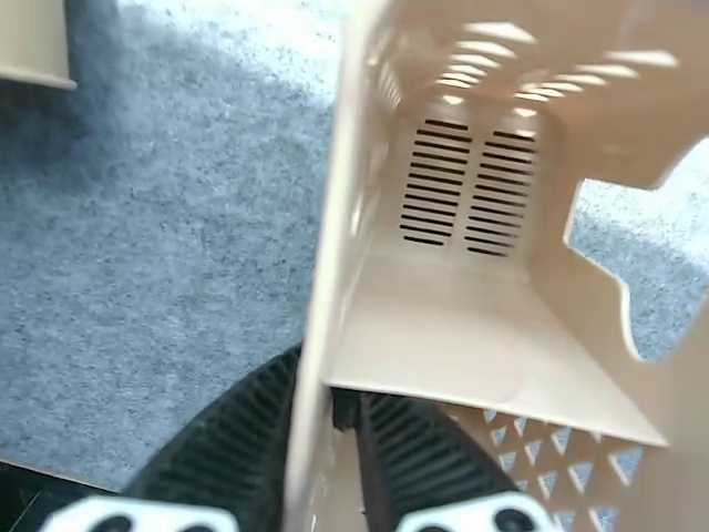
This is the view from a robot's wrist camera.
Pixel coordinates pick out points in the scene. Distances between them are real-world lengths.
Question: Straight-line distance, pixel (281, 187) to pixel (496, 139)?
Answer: about 8.7 cm

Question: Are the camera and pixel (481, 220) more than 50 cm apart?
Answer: no

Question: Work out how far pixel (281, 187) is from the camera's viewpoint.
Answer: about 20.3 cm

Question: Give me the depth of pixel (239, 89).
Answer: about 18.7 cm

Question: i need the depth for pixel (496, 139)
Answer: about 19.5 cm

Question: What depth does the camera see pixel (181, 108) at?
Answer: about 19.0 cm

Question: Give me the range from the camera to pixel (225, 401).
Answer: about 10.0 cm

